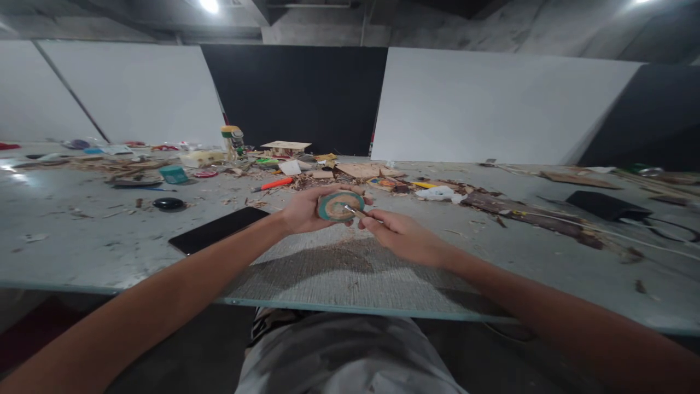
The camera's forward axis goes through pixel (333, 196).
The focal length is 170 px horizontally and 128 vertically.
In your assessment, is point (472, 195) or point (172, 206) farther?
point (472, 195)

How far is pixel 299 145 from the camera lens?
35.96 inches

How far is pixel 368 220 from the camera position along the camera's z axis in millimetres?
239

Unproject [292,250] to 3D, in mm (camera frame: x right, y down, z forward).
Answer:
(-70, 124, 297)

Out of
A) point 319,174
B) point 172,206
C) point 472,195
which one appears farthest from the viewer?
point 319,174

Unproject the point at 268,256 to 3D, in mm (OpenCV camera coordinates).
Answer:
(-107, 133, 283)

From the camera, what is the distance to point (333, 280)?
0.801 feet

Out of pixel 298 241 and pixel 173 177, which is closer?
pixel 298 241

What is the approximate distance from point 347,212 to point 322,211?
0.042 metres

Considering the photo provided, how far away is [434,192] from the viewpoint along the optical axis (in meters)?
0.518

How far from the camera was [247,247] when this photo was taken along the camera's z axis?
0.738 ft

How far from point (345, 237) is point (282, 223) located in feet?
0.461

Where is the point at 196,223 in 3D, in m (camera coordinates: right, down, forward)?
(-0.286, 0.078, 0.362)

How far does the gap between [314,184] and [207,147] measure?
96.3 cm

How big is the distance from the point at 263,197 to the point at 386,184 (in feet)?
1.250

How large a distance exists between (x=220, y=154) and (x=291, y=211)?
0.771m

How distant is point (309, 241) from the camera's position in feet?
1.046

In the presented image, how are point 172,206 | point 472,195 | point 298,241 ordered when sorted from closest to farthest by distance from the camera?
point 298,241
point 172,206
point 472,195

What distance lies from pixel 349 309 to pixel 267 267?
0.447 feet

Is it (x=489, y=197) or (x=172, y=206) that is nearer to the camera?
(x=172, y=206)

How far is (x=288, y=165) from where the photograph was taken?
2.229 ft

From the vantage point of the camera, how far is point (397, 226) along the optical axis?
22.0cm

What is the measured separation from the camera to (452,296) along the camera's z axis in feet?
0.746
